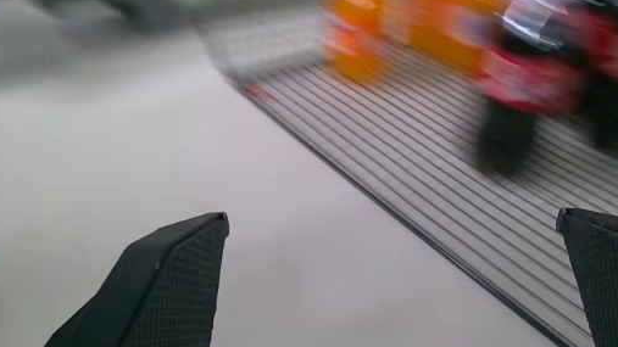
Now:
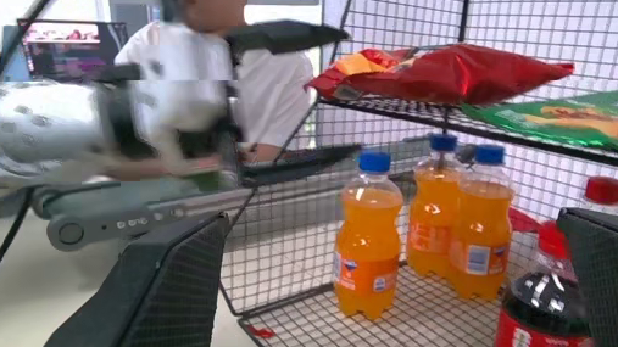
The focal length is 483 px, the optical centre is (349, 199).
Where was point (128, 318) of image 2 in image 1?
on the gripper
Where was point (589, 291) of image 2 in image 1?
on the gripper
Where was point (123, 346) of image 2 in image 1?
on the gripper
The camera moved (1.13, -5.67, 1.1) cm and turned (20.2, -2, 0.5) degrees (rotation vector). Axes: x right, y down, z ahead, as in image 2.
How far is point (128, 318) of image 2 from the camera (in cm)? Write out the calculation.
Same point in image 1: it moves with the camera, so can't triangulate
Estimated depth ≈ 6.1 cm
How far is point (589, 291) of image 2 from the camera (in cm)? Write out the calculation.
Same point in image 1: it moves with the camera, so can't triangulate
Estimated depth ≈ 8.9 cm
